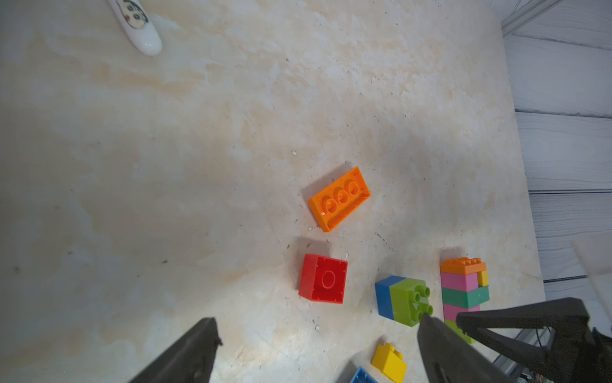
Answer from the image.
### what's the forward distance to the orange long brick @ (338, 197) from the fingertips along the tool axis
approx. 11.1 cm

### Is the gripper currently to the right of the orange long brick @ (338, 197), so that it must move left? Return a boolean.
false

